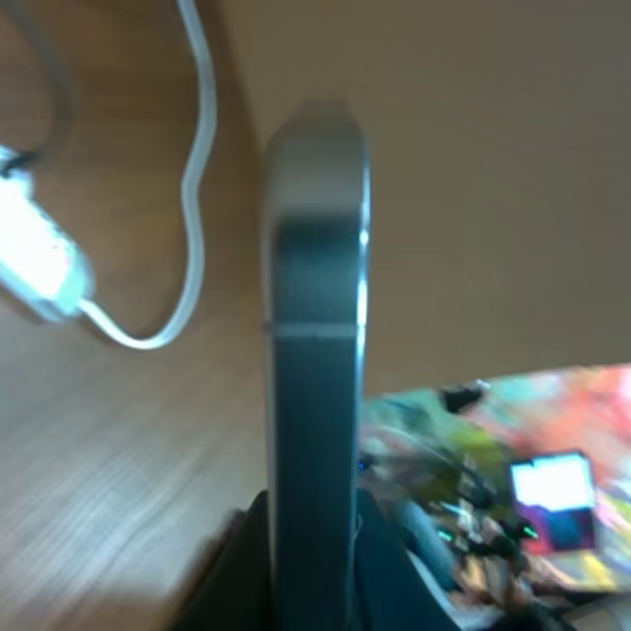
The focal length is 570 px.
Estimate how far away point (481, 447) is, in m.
2.519
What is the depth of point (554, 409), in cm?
237.3
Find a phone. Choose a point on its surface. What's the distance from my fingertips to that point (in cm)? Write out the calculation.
Where the fingertips would meet: pixel (312, 519), depth ≈ 9.5 cm
Phone: pixel (553, 479), depth ≈ 238.4 cm
Ahead = object depth - fingertip depth = 238.4 - 9.5 = 228.9 cm
Right of the fingertips ≈ 99.0 cm
Down from the fingertips ≈ 64.7 cm
Straight-line distance = sqrt(ahead^2 + right^2 + down^2) = sqrt(228.9^2 + 99.0^2 + 64.7^2) = 257.6 cm
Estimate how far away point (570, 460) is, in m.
2.349
